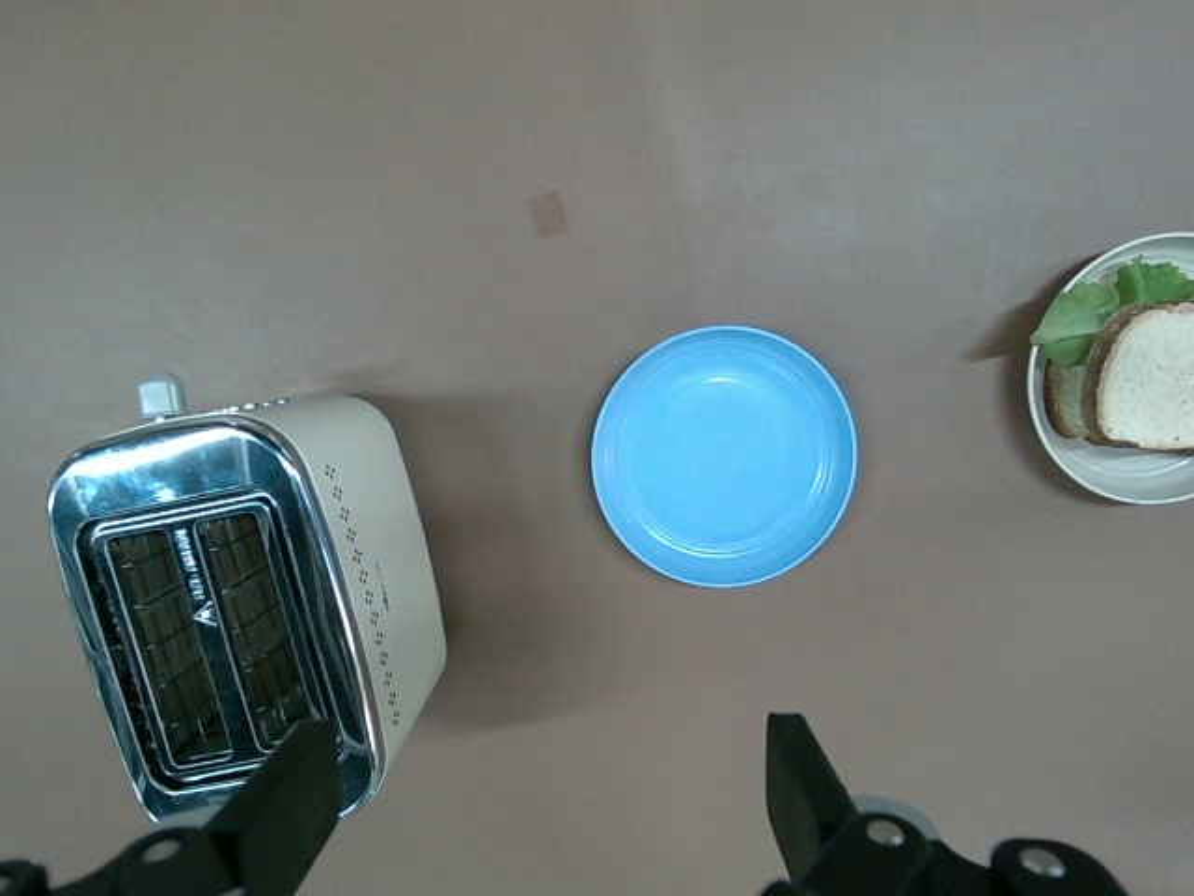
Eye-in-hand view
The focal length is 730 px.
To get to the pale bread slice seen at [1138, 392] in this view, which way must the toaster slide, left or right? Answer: right
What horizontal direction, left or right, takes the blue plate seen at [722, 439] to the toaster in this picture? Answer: left
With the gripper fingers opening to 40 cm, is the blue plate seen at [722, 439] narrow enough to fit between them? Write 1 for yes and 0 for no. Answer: 1
